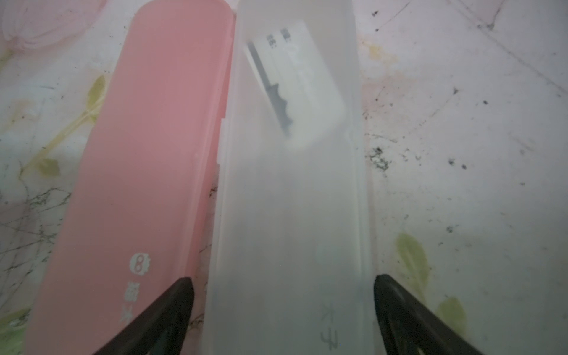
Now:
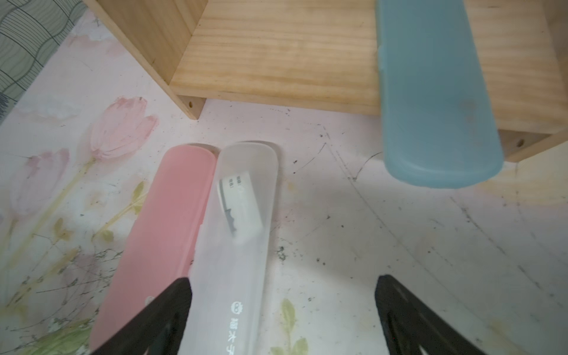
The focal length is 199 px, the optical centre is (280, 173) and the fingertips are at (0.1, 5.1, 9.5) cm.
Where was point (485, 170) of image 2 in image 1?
out of view
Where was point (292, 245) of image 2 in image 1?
[397, 143]
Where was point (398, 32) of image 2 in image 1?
out of view
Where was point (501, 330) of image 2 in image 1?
out of view
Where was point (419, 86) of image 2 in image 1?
out of view
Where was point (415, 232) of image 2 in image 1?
out of view
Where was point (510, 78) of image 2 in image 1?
out of view
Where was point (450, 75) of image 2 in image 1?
out of view
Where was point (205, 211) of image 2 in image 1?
[228, 94]
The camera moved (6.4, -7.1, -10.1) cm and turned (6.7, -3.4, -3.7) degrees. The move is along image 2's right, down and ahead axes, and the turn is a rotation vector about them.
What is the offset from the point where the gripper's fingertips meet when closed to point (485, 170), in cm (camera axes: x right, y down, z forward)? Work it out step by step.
In image 1: out of view, so can't triangulate
Estimated depth ≈ 13.6 cm
Right of the camera = (x - centre x) * depth / focal length = (485 - 280) * 13.6 / 199 = 14.0 cm
Down from the camera = (y - centre y) * depth / focal length = (170 - 173) * 13.6 / 199 = -0.2 cm
From the fingertips = (right, down, depth) - fingertips = (14.0, -0.2, 13.6) - (0.1, 5.1, 9.5) = (13.9, -5.3, 4.1) cm
Would closing now pinch that exact spot? no
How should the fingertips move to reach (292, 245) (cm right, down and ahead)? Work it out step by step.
In image 1: (397, 143)
Lens distortion: small
Corrected for the turn = (397, 143) rotated by (-6.7, 3.4, 3.7) degrees = (413, 174)
Disparity in x = 413 - 292 = 121 px
Pixels from centre = 413 - 280 = 133 px
Depth = (focal length * move right - pixels from centre * move ahead) / disparity = (199 * 6.4 - 133 * (-10.1)) / 121 = (1273.6 - (-1343.3)) / 121 = 2616.9 / 121 = 21.6 cm
Right of the camera ≈ 1.3 cm
Down from the camera ≈ 7.3 cm
From the fingertips = (right, down, depth) - fingertips = (1.3, 7.3, 21.6) - (0.1, 5.1, 9.5) = (1.2, 2.2, 12.1) cm
Would closing now pinch that exact spot? no
